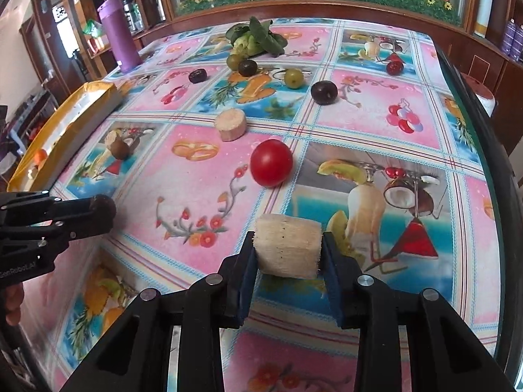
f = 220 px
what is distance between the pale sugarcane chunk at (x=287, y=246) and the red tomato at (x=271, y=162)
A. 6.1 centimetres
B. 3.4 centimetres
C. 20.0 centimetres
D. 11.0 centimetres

A.

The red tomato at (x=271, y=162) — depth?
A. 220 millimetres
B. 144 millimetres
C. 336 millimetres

B.

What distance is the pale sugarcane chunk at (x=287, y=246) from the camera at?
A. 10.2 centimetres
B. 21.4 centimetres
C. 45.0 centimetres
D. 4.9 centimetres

A.

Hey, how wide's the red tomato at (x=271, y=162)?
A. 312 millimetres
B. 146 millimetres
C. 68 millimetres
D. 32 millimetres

D.

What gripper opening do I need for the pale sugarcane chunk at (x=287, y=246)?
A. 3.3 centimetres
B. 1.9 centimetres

A.

